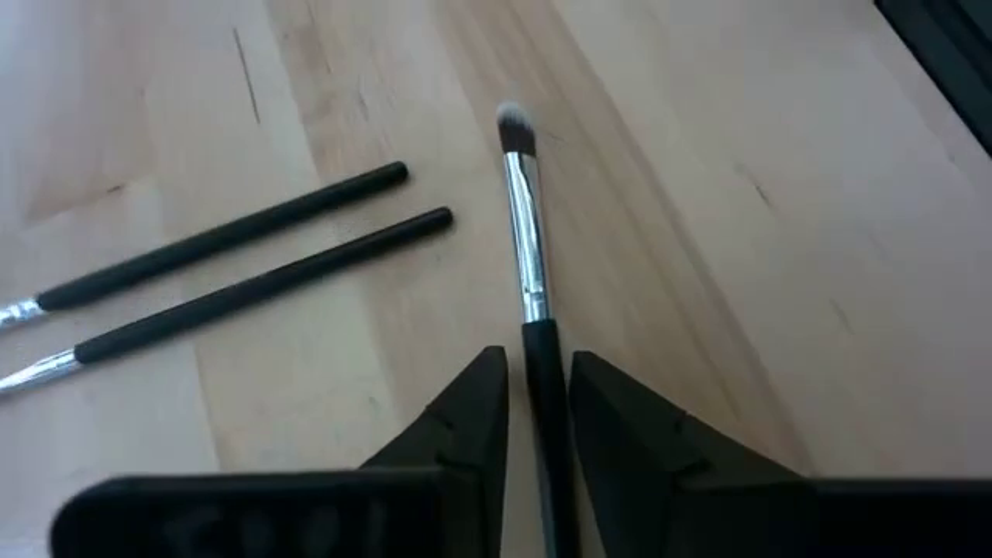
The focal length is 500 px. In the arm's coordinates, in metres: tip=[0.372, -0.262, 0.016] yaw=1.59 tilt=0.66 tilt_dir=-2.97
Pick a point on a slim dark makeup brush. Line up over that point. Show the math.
Slim dark makeup brush: at (524, 217)
Where the gripper would land: (546, 371)
Offset right in the image ≈ -0.004 m
Offset up in the image ≈ 0.035 m
Image right, in the arm's axes = (cos(yaw), sin(yaw)) = (cos(1.59), sin(1.59)) = (-0.019, 1.000)
Image up, in the arm's axes = (-sin(yaw), cos(yaw)) = (-1.000, -0.019)
Move = offset right * image right + offset up * image up = -0.004 * (-0.019, 1.000) + 0.035 * (-1.000, -0.019) = (-0.035, -0.005) m
New position = tip + move = (0.372, -0.262) + (-0.035, -0.005) = (0.337, -0.267) m
Distance to move = sqrt((-0.035)^2 + (-0.005)^2) = 0.035 m
Lined up to begin with (within 0.02 m)? 0.035 >= 0.02, so no
